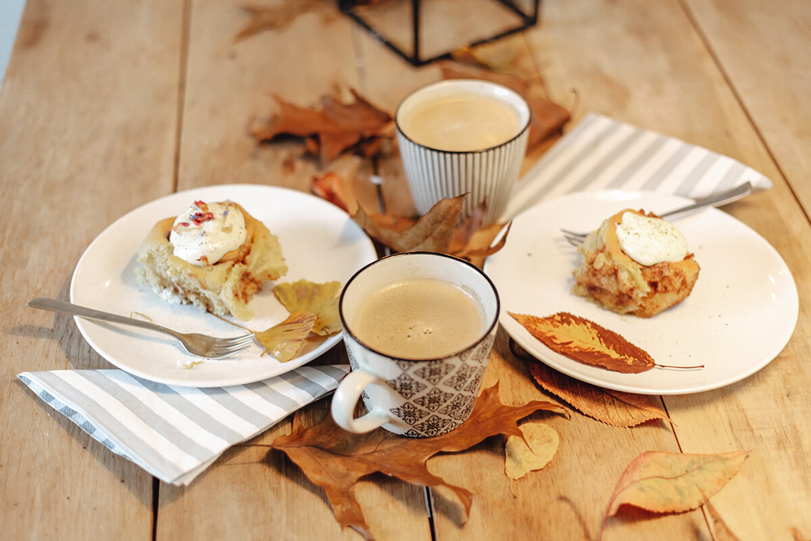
is the tall ceramic cup at 408,375 thinner than 50 millimetres across
Write 1 for yes and 0 for no.
0
Judging true size rather than image size, which is larger, the white ceramic plate at 672,337 or the dried autumn leaf at 595,397?
white ceramic plate
To pick up the white ribbed mug at 463,163, how wide is it across in mm? No need to be exact. Just the number.
99
